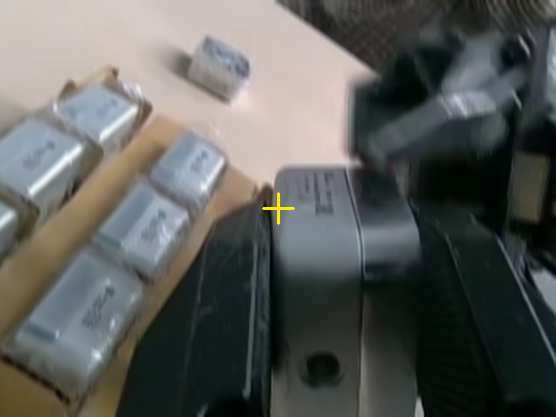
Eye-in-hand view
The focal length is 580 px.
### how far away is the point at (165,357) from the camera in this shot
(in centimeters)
around 6.2cm

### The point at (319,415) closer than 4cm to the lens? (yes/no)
no

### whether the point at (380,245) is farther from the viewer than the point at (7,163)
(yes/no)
no

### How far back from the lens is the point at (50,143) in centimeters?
around 20.8cm

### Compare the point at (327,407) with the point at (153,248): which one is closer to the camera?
the point at (327,407)

